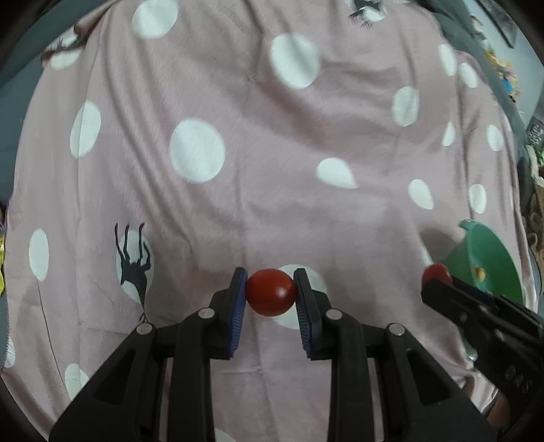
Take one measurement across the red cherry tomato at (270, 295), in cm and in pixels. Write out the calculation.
True span ~ 2.6 cm
Endpoints: (270, 268), (270, 316)
Span in pixels = 316 - 268 = 48 px
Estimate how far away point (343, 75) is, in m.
0.206
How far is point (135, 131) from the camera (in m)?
0.166
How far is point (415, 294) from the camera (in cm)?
19.4
